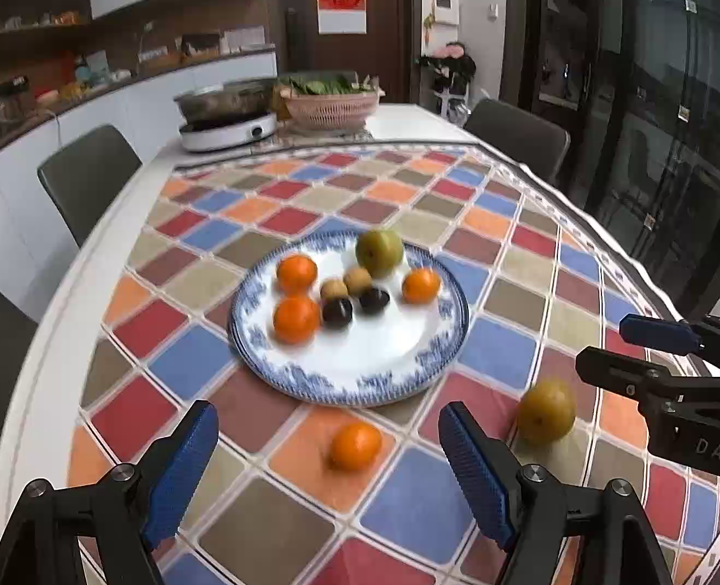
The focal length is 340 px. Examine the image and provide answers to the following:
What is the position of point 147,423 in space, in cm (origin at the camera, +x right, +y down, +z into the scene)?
(-16.9, 10.4, 21.5)

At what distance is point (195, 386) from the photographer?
24.6 centimetres

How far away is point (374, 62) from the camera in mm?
2003

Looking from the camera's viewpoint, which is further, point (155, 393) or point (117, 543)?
point (155, 393)

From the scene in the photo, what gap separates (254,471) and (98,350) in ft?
0.711

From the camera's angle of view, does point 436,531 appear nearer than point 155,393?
Yes

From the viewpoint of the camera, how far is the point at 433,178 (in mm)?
564

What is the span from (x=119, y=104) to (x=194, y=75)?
0.443m

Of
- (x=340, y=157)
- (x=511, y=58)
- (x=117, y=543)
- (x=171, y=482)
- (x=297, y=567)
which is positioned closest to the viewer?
(x=117, y=543)

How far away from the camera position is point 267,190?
1.680ft

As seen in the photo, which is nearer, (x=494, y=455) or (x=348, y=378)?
(x=494, y=455)

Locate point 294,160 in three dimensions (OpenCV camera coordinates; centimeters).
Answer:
(-12.4, -26.1, 61.7)

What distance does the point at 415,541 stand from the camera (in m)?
0.168

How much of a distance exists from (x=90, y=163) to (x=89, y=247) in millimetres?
422

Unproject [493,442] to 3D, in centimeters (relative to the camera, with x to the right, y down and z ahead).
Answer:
(4.1, 4.4, 8.9)

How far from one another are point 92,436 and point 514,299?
0.432 m

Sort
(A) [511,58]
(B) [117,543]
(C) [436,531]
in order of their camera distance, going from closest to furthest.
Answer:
1. (B) [117,543]
2. (C) [436,531]
3. (A) [511,58]

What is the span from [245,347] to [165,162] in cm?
66.5

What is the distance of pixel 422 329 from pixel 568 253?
28.8cm

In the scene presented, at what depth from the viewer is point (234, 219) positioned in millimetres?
444

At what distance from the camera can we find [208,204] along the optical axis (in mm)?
484

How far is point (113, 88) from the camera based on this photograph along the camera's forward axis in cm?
118.9

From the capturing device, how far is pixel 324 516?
0.588ft
